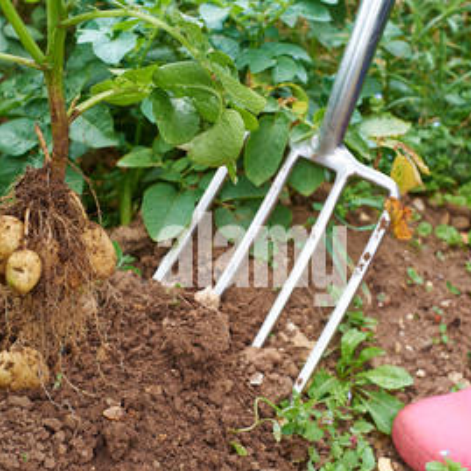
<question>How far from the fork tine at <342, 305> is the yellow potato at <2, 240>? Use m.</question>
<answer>0.409m</answer>
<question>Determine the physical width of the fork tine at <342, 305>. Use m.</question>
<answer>0.012m</answer>
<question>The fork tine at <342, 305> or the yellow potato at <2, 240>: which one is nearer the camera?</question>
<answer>the yellow potato</answer>
